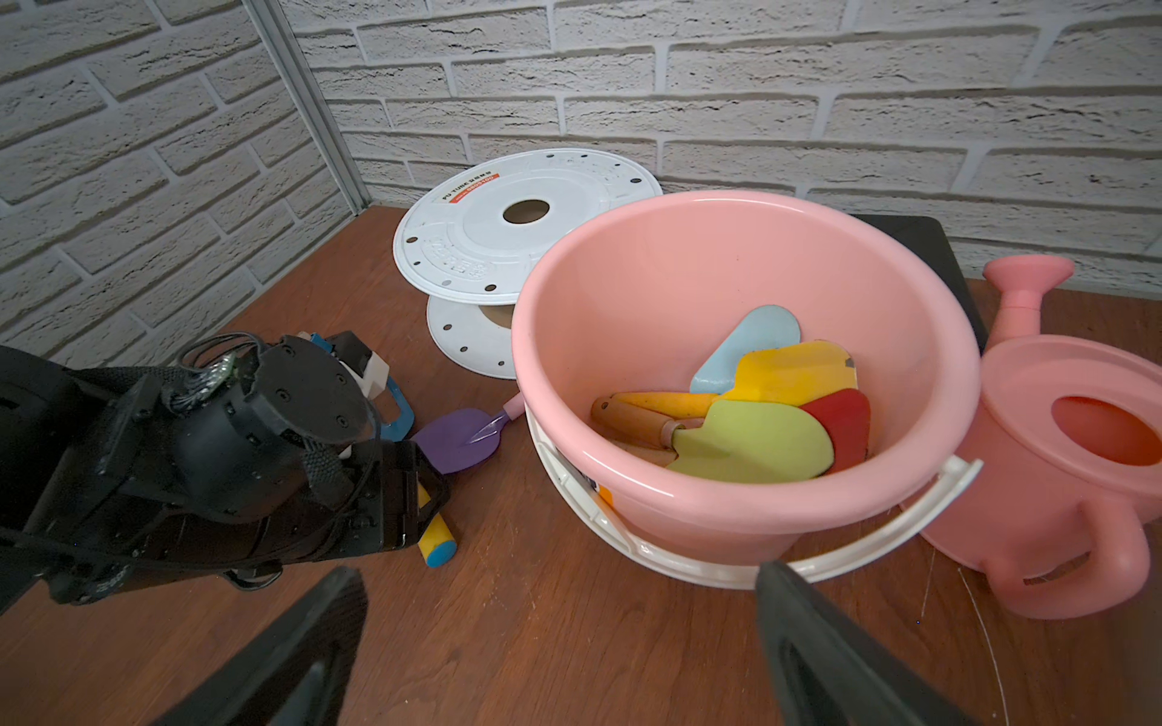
To crop this photo so the purple trowel @ column 457, row 440 is cut out but the yellow scoop @ column 796, row 374 stays in, which side should be trimmed: left or right? Answer: Left.
If the yellow scoop @ column 796, row 374 were pushed to the left in the image, would it end up nearer the photo's centre? Answer: Yes.
